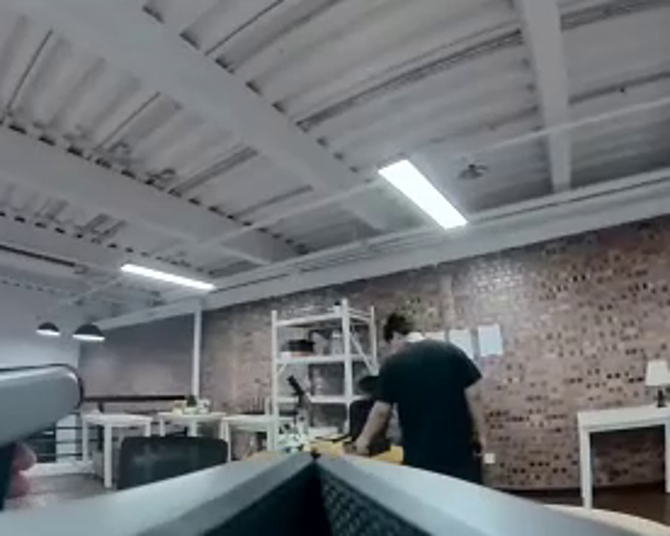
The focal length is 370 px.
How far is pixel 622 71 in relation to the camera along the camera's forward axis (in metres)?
1.94

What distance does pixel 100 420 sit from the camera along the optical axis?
11.550 ft

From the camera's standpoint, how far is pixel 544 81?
1748 mm

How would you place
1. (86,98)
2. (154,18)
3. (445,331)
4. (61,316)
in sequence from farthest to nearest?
(61,316)
(445,331)
(86,98)
(154,18)

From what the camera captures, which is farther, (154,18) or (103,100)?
(103,100)

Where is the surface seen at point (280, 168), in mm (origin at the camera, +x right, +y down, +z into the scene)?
(-461, -852, 3074)

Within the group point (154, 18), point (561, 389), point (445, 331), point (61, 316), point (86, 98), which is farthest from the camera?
point (61, 316)

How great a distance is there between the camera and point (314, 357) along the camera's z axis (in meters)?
3.72

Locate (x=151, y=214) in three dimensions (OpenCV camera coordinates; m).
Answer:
(-1.648, -0.490, 3.098)

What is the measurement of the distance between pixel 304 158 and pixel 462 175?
106.5 cm

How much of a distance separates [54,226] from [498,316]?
199.73 inches

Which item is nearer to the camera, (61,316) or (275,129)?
(275,129)

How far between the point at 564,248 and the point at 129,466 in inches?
143.36

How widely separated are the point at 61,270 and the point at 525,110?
18.221ft

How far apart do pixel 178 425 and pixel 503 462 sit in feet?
13.89

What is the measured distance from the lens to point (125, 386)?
5346mm

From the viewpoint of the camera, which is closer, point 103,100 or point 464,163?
point 103,100

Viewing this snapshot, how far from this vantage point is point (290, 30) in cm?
175.3

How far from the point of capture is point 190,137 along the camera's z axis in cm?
255.3

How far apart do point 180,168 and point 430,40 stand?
218.3 centimetres

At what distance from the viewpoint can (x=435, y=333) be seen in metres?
3.64

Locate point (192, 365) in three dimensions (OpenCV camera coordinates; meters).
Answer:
(-2.029, 1.391, 4.970)

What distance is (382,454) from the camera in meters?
2.06
